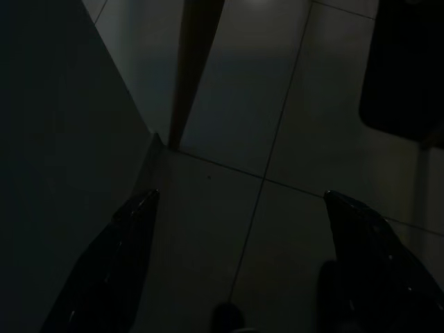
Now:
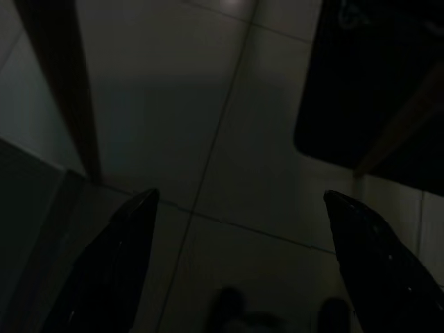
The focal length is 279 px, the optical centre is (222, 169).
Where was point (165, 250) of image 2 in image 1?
[239, 213]
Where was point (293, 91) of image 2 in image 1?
[356, 66]
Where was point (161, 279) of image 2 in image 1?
[237, 240]
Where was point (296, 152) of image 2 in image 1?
[361, 124]
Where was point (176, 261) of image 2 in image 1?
[250, 224]
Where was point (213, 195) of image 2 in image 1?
[283, 163]
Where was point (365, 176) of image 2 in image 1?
[432, 149]
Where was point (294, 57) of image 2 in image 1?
[356, 34]
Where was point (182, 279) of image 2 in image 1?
[256, 240]
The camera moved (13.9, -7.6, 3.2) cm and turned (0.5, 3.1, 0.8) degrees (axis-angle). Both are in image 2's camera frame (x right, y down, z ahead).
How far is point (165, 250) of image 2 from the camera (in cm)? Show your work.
Match in image 1: (239, 213)
Lens distortion: small
Without the rotation = (239, 213) rotated by (-0.5, -3.1, -0.8) degrees = (225, 215)
Disparity in x = 225 − 165 = 60 px
Pixels from centre = 225 − 222 = 3 px
Depth = (focal length × move right − pixels from centre × move ahead) ÷ disparity = (279 × 13.9 − 3 × 3.2) ÷ 60 = (3878.1 − 9.6) ÷ 60 = 3868.5 ÷ 60 = 64.5 cm
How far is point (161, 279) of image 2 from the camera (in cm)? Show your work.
Match in image 1: (237, 240)
Lens distortion: small
Without the rotation = (237, 240) rotated by (-0.5, -3.1, -0.8) degrees = (223, 242)
Disparity in x = 223 − 161 = 62 px
Pixels from centre = 223 − 222 = 1 px
Depth = (focal length × move right − pixels from centre × move ahead) ÷ disparity = (279 × 13.9 − 1 × 3.2) ÷ 62 = (3878.1 − 3.2) ÷ 62 = 3874.9 ÷ 62 = 62.5 cm
